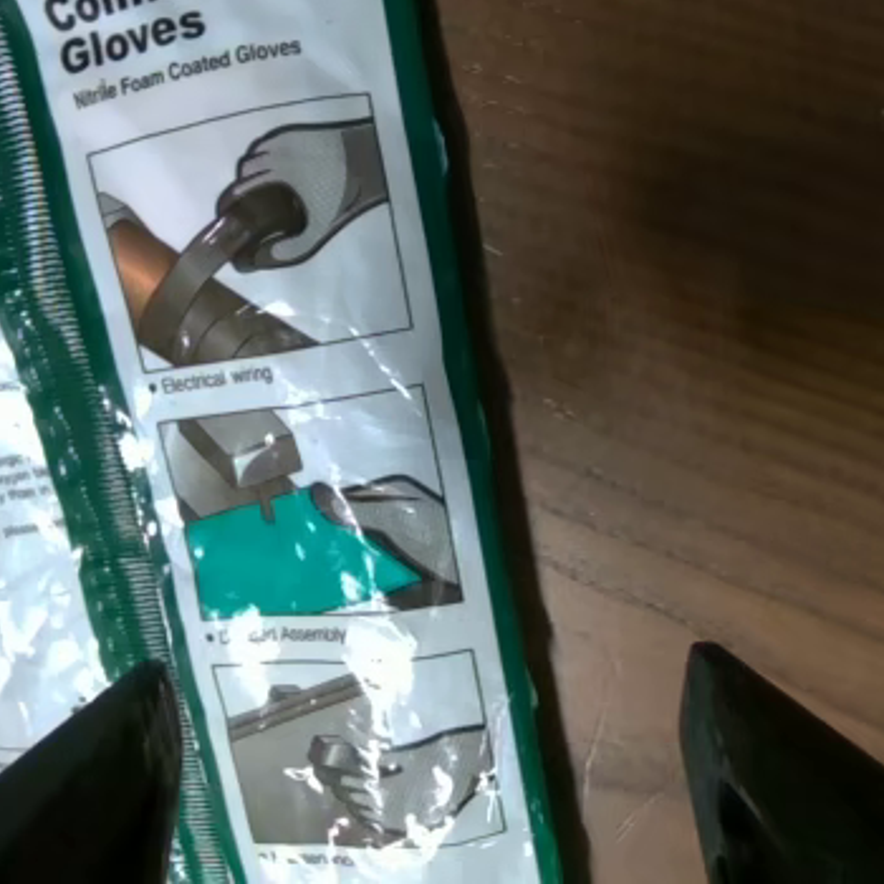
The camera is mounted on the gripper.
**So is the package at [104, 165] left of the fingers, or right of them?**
Should be left.

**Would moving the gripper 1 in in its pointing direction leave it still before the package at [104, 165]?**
Yes.

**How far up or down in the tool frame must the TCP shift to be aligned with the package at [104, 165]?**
Move 2.1 in up.

